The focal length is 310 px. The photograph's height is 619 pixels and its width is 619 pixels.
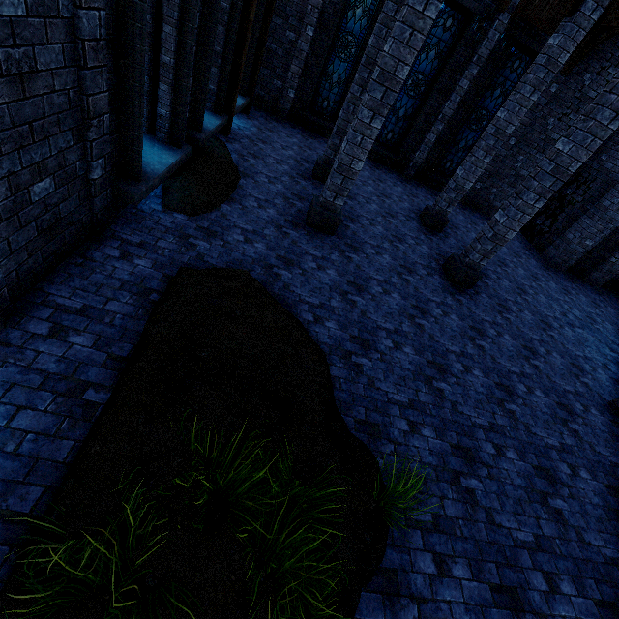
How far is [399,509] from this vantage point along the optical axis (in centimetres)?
345

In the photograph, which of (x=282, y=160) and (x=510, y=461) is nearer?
(x=510, y=461)

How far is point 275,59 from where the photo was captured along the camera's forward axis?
37.5 ft

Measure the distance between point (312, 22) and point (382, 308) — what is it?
1094cm

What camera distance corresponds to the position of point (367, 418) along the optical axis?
13.5 feet

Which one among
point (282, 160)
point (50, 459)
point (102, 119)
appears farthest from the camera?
point (282, 160)

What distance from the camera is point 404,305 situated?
645 centimetres

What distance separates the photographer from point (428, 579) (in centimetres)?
307

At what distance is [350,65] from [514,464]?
45.0 feet

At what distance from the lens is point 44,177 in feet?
10.5

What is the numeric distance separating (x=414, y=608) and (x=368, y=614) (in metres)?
0.50

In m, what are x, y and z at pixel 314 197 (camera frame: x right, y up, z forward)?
(0.12, 2.60, 7.21)

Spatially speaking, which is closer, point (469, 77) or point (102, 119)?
point (102, 119)

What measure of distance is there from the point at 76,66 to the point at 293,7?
10839mm

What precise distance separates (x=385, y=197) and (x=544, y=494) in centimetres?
922

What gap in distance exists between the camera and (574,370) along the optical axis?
7352mm

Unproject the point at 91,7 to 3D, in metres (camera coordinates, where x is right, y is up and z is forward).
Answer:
(-2.09, 2.90, 2.97)

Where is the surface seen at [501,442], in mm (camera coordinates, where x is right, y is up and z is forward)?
(2961, -2051, 4773)

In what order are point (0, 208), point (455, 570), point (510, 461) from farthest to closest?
point (510, 461)
point (455, 570)
point (0, 208)

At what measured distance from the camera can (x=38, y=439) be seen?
2.66 metres

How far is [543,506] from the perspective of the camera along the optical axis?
4238mm

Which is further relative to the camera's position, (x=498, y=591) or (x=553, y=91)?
(x=553, y=91)

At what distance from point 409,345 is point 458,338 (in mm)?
1494
